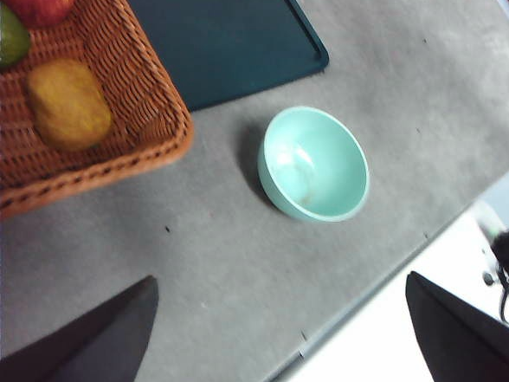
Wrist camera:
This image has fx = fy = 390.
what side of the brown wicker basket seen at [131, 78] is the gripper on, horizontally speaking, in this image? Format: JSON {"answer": "right"}
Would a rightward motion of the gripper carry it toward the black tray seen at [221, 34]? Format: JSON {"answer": false}
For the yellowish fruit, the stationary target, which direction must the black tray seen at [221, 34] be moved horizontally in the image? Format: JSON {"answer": "left"}
